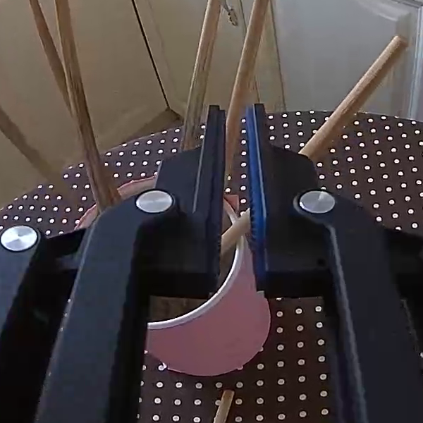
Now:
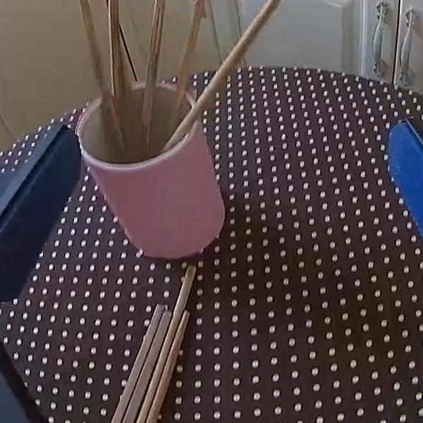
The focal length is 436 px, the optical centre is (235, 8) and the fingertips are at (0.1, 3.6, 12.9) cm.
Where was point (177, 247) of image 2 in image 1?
[210, 368]
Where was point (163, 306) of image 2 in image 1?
out of view
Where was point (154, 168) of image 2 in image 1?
[200, 315]
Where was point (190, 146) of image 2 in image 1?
[239, 280]
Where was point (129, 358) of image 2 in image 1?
out of view
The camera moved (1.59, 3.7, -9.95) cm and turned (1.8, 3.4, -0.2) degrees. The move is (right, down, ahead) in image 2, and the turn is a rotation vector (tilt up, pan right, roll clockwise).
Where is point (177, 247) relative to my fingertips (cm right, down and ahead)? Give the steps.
In image 1: (210, 368)
Lens distortion: too large to triangulate
Depth by eye ≈ 27.3 cm
Right of the camera ≈ -4.2 cm
Down from the camera ≈ 17.0 cm
From the fingertips = (right, down, depth) - fingertips = (-4.2, 17.0, 27.3) - (0.1, 3.6, 12.9) = (-4.3, 13.4, 14.4) cm
Is that point where the fingertips would close? no
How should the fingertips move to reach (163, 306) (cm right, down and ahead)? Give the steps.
In image 1: out of view, so can't triangulate
Depth by eye ≈ 23.8 cm
Right of the camera ≈ -4.9 cm
Down from the camera ≈ 19.9 cm
From the fingertips = (right, down, depth) - fingertips = (-4.9, 19.9, 23.8) - (0.1, 3.6, 12.9) = (-5.0, 16.3, 10.9) cm
Is that point where the fingertips would close? no
